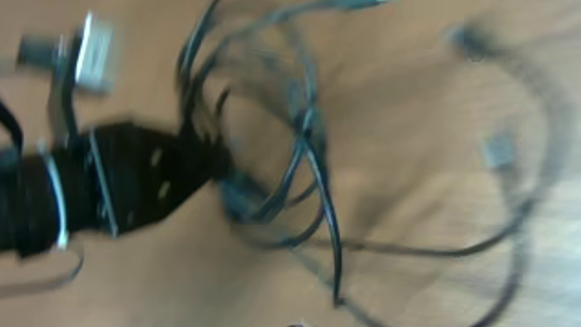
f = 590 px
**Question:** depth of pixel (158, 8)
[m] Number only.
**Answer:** 0.672

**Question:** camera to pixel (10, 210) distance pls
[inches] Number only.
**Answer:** 12.8

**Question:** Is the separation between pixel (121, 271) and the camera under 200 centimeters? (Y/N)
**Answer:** Y

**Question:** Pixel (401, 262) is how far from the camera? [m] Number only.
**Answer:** 0.456

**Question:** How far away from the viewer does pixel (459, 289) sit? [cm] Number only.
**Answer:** 42.4

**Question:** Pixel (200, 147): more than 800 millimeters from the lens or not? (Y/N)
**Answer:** N

